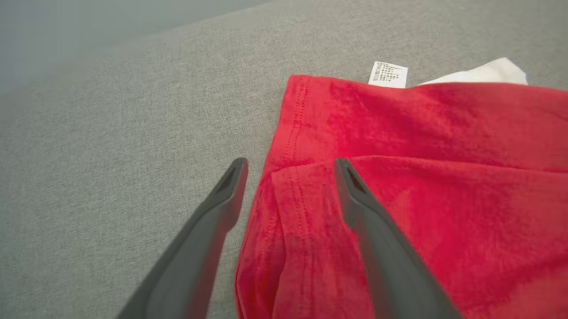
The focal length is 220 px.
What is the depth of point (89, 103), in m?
0.207
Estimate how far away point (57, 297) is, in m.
0.141
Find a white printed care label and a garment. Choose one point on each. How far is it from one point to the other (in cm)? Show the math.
White printed care label: at (389, 73), depth: about 16.6 cm
Garment: at (454, 149), depth: about 13.1 cm
Gap in the image plane: about 6.4 cm
Depth gap = 16.6 - 13.1 = 3.5 cm
Distance = sqrt(gap in the image plane^2 + depth gap^2) = sqrt(6.4^2 + 3.5^2) = 7.3 cm
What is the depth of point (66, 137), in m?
0.193
